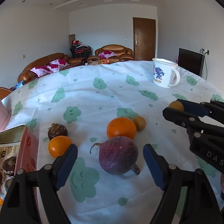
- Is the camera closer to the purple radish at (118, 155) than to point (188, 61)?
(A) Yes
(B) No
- A
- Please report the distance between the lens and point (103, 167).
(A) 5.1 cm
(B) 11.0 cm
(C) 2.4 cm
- B
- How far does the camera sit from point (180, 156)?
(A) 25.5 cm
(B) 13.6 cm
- B
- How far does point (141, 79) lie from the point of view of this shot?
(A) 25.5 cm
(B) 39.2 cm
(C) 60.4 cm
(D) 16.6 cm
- B
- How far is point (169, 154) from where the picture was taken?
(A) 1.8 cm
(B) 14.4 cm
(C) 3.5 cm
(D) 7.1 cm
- B
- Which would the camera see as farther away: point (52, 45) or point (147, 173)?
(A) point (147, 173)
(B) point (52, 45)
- B
